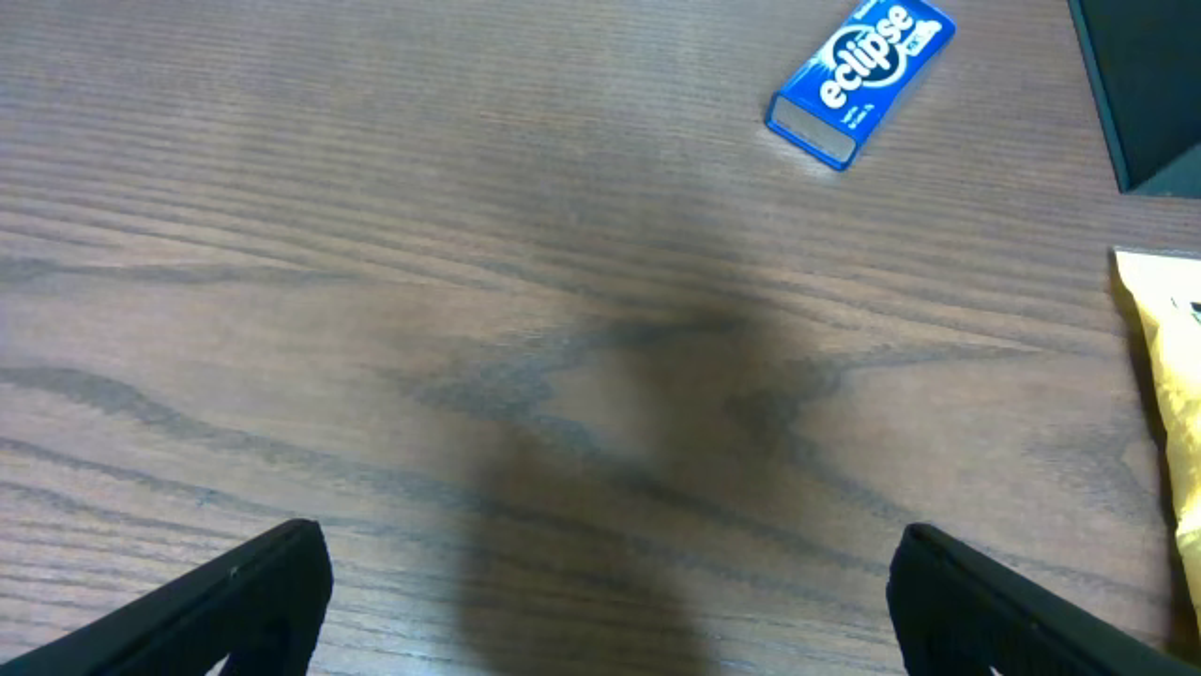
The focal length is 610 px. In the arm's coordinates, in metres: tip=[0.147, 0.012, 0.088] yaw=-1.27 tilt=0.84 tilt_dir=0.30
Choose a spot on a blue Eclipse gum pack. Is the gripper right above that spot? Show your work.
Blue Eclipse gum pack: at (828, 109)
Going straight down, the gripper lands at: (600, 569)
Gap right in the picture ≈ 0.083 m
Gap up in the picture ≈ 0.160 m
Picture right, in the arm's axes = (cos(yaw), sin(yaw)) = (cos(-1.27), sin(-1.27)) = (0.296, -0.955)
Picture up, in the arm's axes = (-sin(yaw), cos(yaw)) = (0.955, 0.296)
Move = gap right × picture right + gap up × picture up = 0.083 × (0.296, -0.955) + 0.160 × (0.955, 0.296) = (0.177, -0.032) m
New position = tip + move = (0.147, 0.012) + (0.177, -0.032) = (0.324, -0.020) m
Distance to move = √(0.177² + (-0.032)²) = 0.180 m
Lined up (within 0.02 m)? 0.180 ≥ 0.02, so no
